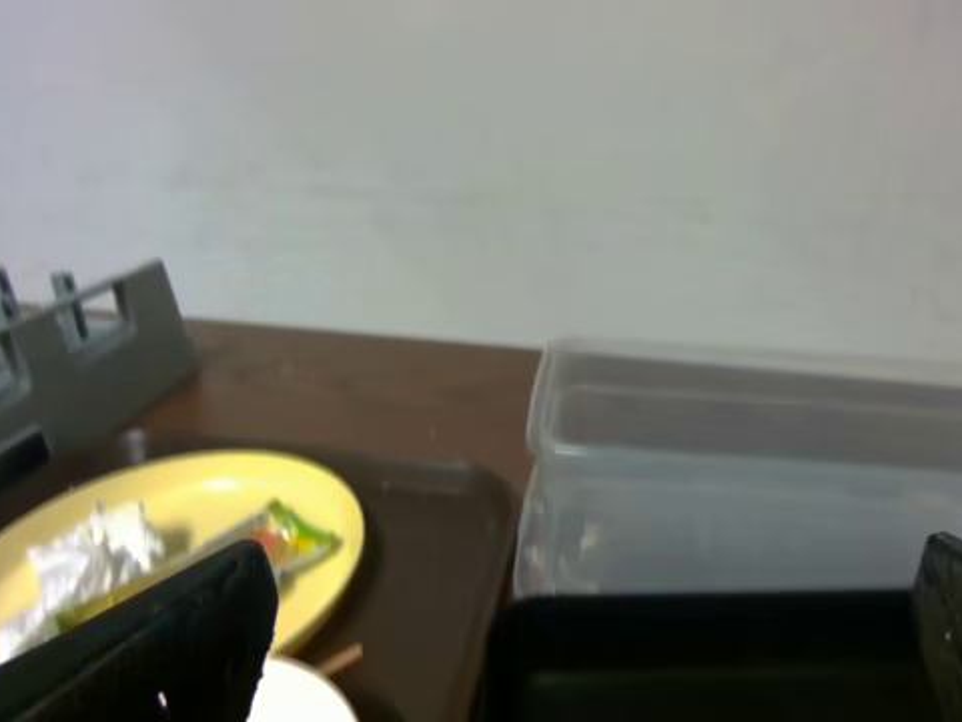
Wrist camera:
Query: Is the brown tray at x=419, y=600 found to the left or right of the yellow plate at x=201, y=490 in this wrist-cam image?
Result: Right.
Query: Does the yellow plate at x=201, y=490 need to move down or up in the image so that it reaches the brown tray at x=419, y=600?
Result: Down.
